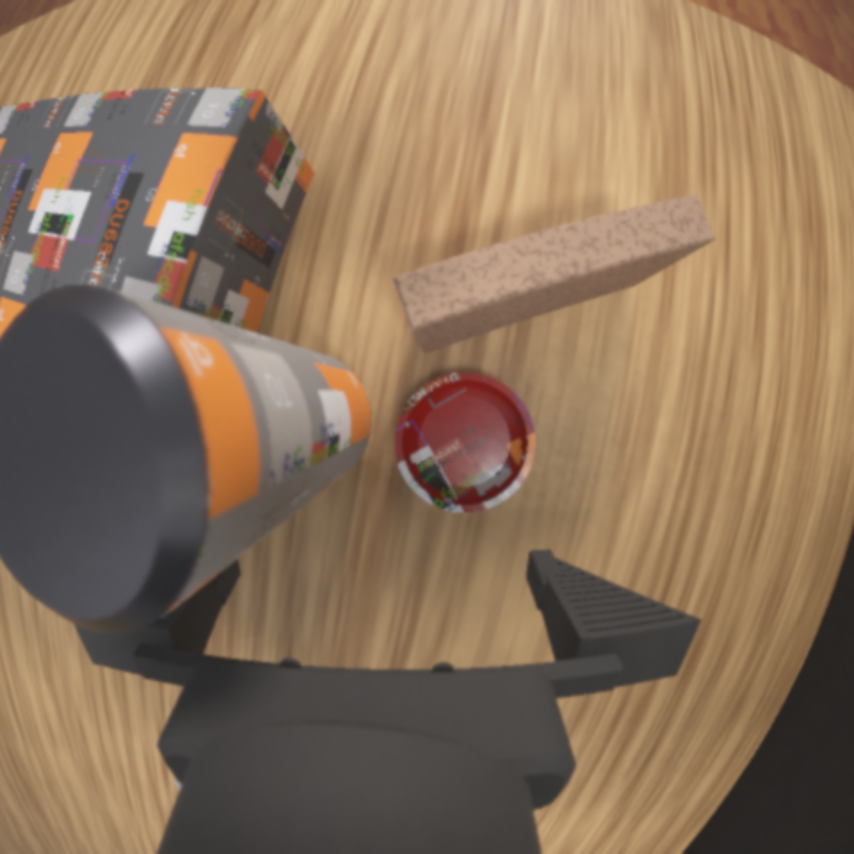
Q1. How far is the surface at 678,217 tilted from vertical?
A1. 90°

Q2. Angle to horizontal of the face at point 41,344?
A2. 0°

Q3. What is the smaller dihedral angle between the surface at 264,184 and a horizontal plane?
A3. 90°

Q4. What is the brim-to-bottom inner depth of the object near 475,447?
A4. 0.3 inches

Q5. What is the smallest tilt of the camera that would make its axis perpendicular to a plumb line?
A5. 85°

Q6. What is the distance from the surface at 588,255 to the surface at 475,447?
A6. 3.5 inches

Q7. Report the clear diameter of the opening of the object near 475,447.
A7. 1.8 inches

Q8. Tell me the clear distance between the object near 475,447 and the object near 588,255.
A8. 0.4 inches

